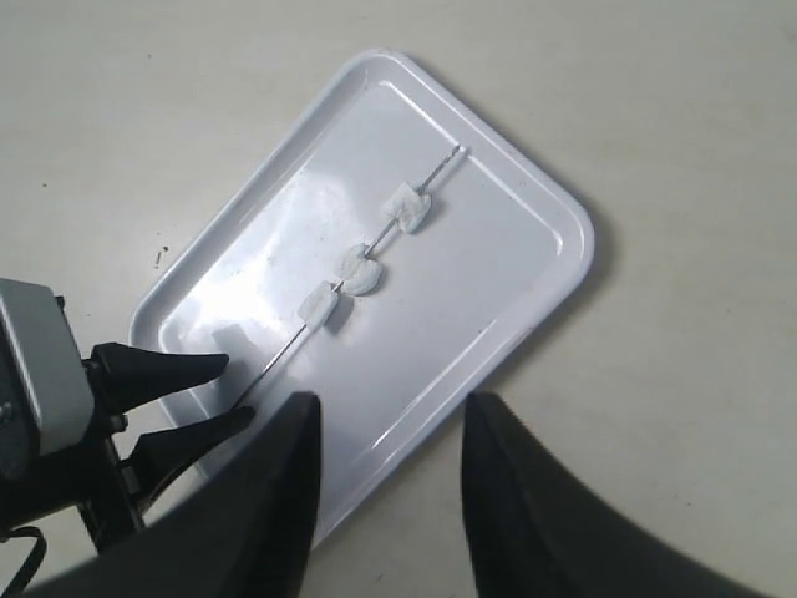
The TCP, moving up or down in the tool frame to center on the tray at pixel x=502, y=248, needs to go 28 millimetres down.
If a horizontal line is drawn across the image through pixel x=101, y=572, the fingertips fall above it.
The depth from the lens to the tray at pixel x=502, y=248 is 320 millimetres.
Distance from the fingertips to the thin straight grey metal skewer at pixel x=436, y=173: 240 millimetres.
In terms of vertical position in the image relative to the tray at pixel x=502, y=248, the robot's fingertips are further down.
